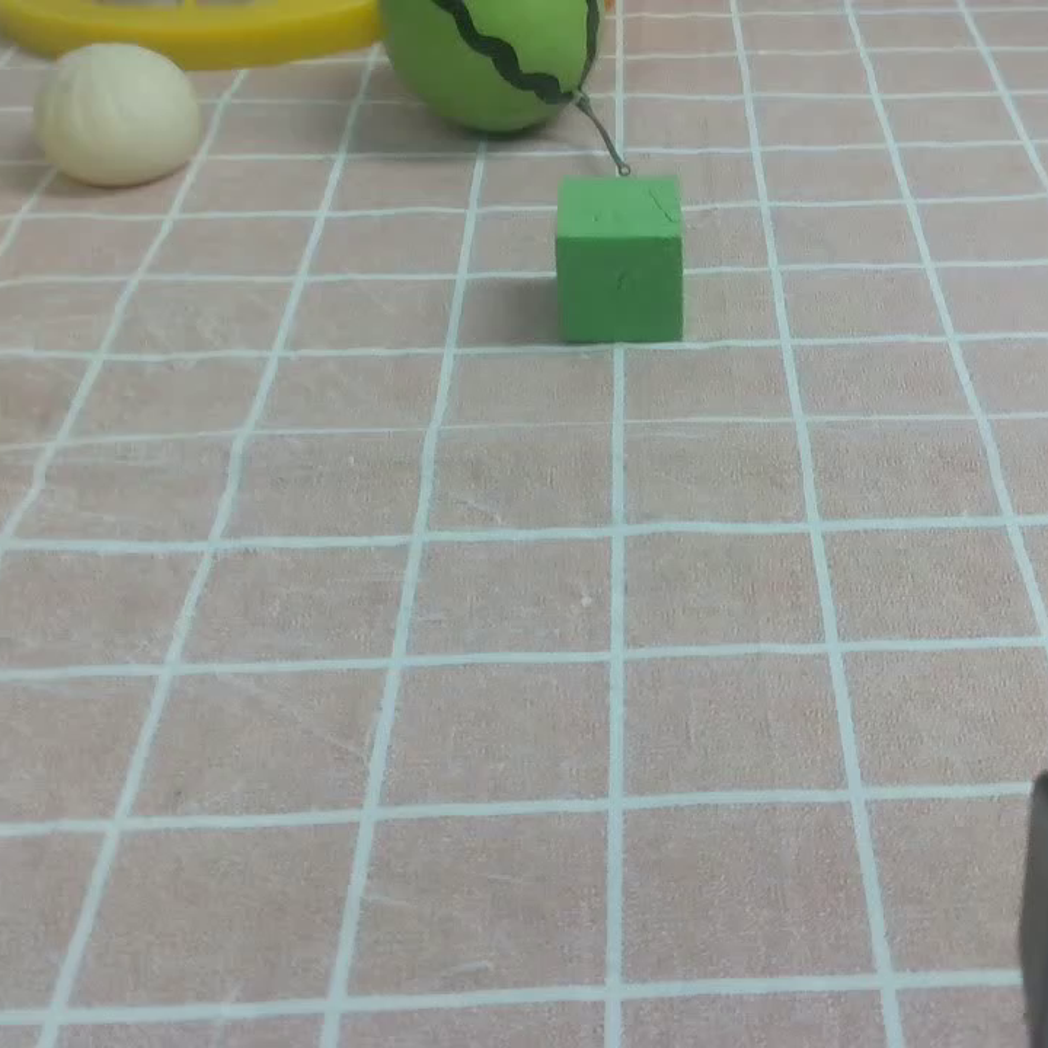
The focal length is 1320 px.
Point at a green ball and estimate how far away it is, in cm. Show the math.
Location: (489, 56)
Edge pixels: (393, 66), (590, 66)
Size in the image = 590 − 393 = 197 px
True size ≈ 6.7 cm
Distance from the camera = focal length × true size ÷ size in the image = 1320 × 6.7 ÷ 197 = 44.9 cm
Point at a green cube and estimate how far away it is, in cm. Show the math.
Location: (619, 213)
Edge pixels: (620, 178), (620, 341)
Size in the image = 341 − 178 = 163 px
True size ≈ 4.6 cm
Distance from the camera = focal length × true size ÷ size in the image = 1320 × 4.6 ÷ 163 = 37.3 cm
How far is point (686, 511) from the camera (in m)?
0.326
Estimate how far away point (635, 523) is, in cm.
32.3
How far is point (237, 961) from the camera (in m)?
0.237
